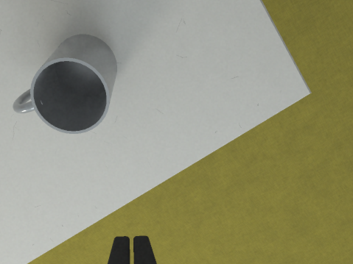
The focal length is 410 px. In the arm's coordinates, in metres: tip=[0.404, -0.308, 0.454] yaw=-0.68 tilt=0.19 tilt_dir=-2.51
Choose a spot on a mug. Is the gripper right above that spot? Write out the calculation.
Mug: pixel (72, 85)
Where the gripper would land: (144, 26)
Offset right in the image ≈ -0.086 m
Offset up in the image ≈ -0.067 m
Image right, in the arm's axes = (cos(yaw), sin(yaw)) = (cos(-0.68), sin(-0.68)) = (0.778, -0.629)
Image up, in the arm's axes = (-sin(yaw), cos(yaw)) = (0.629, 0.778)
Move = offset right * image right + offset up * image up = -0.086 * (0.778, -0.629) + (-0.067) * (0.629, 0.778) = (-0.109, 0.002) m
New position = tip + move = (0.404, -0.308) + (-0.109, 0.002) = (0.295, -0.306) m
Distance to move = sqrt((-0.109)^2 + 0.002^2) = 0.109 m
Lined up (within 0.02 m)? 0.109 >= 0.02, so no
